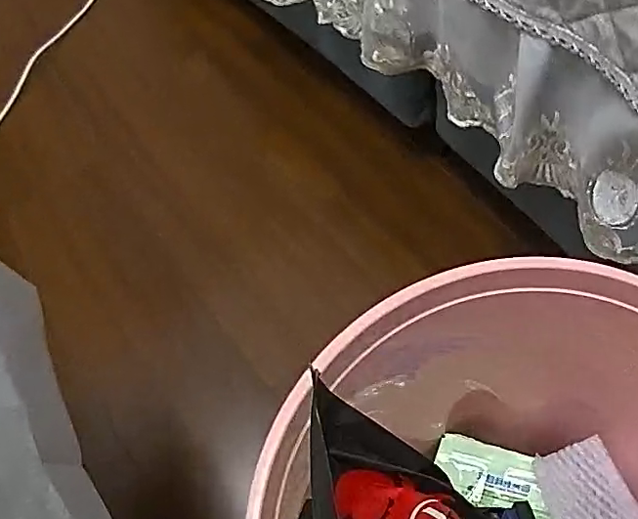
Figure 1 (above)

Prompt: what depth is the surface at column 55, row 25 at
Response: 900 mm.

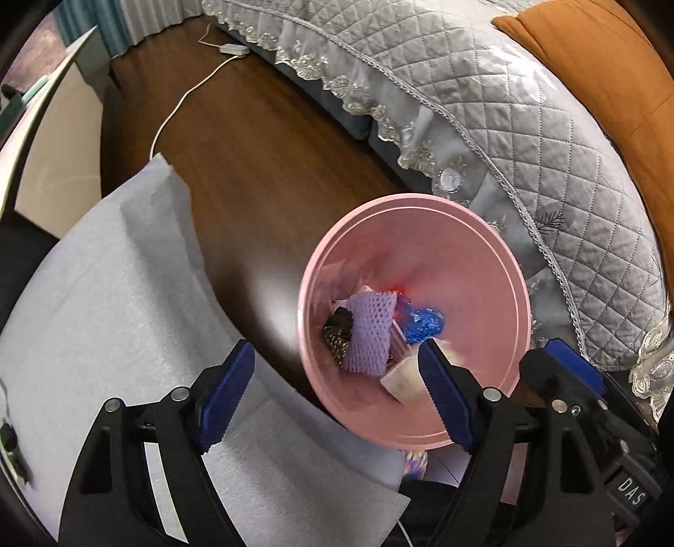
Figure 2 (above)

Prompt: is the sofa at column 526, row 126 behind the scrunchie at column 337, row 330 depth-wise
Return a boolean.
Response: False

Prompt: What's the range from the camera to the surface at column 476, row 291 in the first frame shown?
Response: 258 mm.

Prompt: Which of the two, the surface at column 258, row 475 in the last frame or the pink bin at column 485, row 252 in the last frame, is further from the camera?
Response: The pink bin at column 485, row 252 in the last frame.

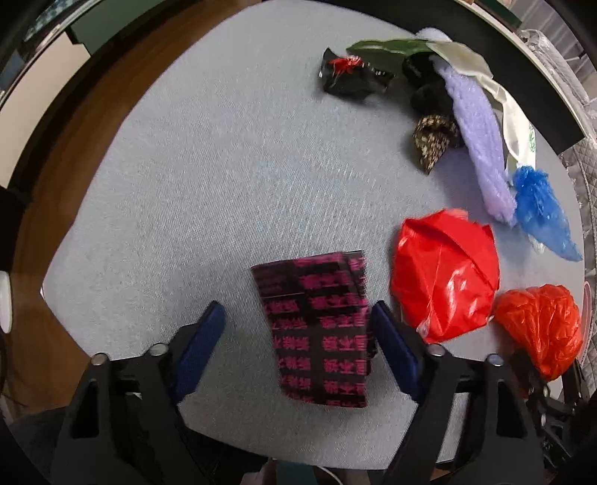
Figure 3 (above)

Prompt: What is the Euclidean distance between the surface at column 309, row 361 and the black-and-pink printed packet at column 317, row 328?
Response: 16 mm.

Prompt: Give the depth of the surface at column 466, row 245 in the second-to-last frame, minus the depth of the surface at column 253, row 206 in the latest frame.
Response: 171 mm.

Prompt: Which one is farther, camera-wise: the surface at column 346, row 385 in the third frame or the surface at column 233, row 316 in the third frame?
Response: The surface at column 233, row 316 in the third frame.

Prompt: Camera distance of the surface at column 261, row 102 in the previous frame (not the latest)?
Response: 612 mm.

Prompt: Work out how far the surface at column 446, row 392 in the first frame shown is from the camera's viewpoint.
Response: 329 mm.

